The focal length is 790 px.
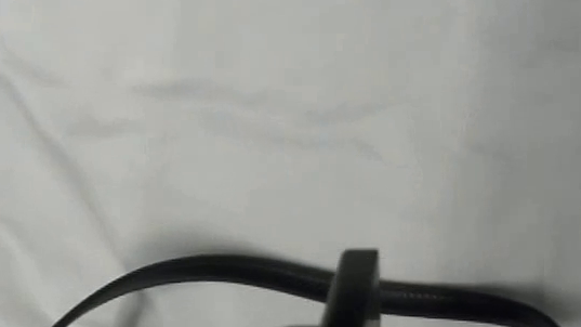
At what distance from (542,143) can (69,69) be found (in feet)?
0.686

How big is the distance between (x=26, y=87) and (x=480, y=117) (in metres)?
0.204

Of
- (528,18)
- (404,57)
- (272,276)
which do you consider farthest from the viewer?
(272,276)

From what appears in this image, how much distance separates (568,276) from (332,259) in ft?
0.329

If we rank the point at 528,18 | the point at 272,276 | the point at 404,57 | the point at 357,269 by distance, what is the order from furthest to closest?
the point at 272,276, the point at 404,57, the point at 528,18, the point at 357,269

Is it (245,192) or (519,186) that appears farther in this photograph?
(245,192)

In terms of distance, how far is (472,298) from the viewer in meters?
0.320

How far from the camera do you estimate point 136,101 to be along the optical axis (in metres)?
0.366

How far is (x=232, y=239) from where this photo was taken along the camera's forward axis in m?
0.359

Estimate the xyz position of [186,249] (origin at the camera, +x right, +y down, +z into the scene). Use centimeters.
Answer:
(-4.4, 3.8, 36.8)

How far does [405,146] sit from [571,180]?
0.069 metres

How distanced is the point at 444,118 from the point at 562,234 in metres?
0.067

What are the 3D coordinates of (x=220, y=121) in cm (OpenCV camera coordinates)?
(-2.9, -1.8, 35.3)

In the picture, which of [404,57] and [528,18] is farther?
[404,57]

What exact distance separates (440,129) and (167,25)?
0.126 meters

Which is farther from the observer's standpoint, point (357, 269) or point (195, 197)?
point (195, 197)

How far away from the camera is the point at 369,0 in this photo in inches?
12.70

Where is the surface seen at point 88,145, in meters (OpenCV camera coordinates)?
(-0.087, -0.008, 0.376)

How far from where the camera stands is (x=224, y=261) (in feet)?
1.155

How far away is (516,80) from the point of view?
30.5cm

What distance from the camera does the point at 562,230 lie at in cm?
30.6

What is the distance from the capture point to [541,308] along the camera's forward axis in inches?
12.35

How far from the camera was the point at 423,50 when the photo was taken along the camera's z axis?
0.317 metres
